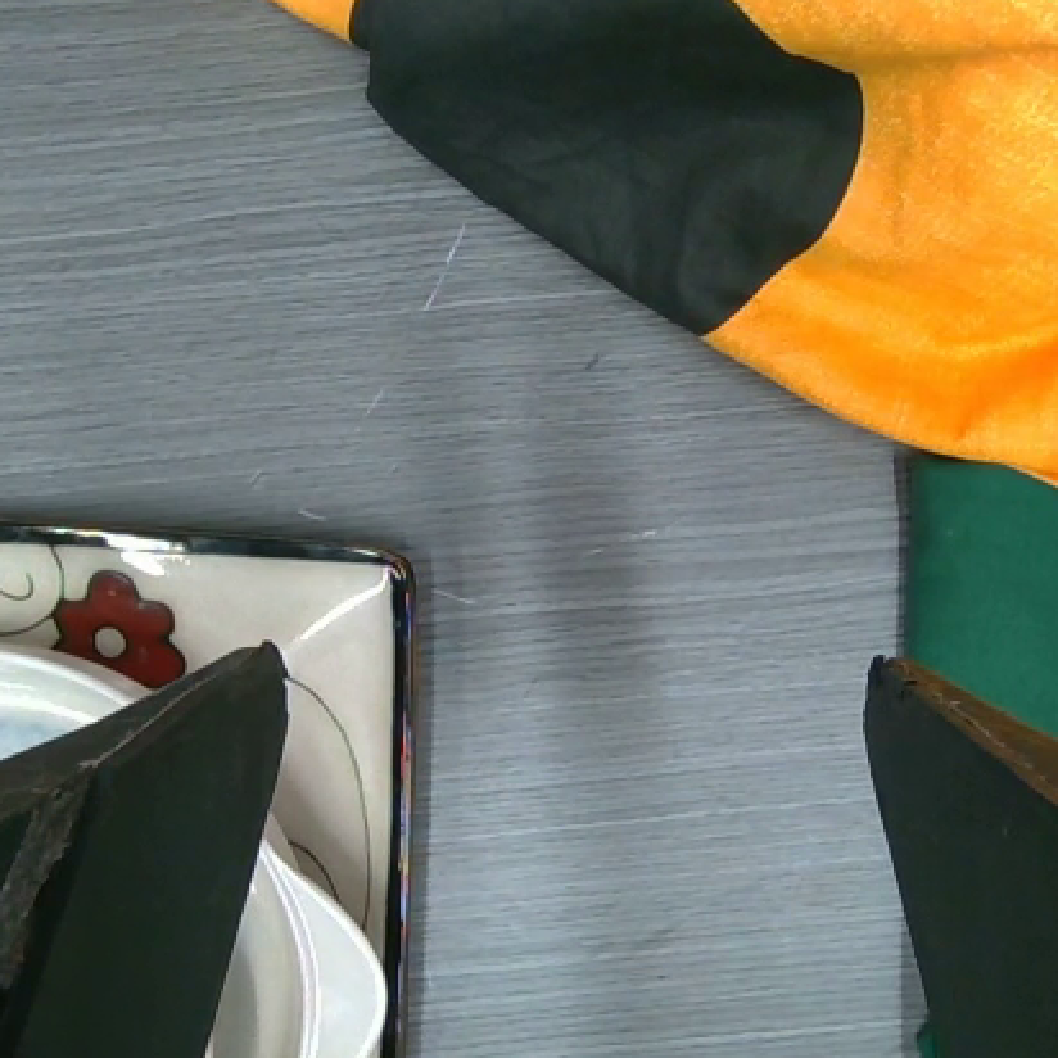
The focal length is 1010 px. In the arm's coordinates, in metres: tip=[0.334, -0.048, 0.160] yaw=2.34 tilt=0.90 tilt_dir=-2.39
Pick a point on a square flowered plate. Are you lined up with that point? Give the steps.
Square flowered plate: at (150, 607)
Going straight down, the gripper lands at: (569, 628)
Offset right in the picture ≈ -0.115 m
Offset up in the picture ≈ 0.005 m
Picture right, in the arm's axes = (cos(yaw), sin(yaw)) = (cos(2.34), sin(2.34)) = (-0.696, 0.718)
Picture up, in the arm's axes = (-sin(yaw), cos(yaw)) = (-0.718, -0.696)
Move = offset right · picture right + offset up · picture up = -0.115 · (-0.696, 0.718) + 0.005 · (-0.718, -0.696) = (0.076, -0.086) m
Target = tip + move = (0.334, -0.048) + (0.076, -0.086) = (0.410, -0.134) m
Length of the move = √(0.076² + (-0.086)²) = 0.115 m
Lined up (within 0.02 m)? 0.115 ≥ 0.02, so no
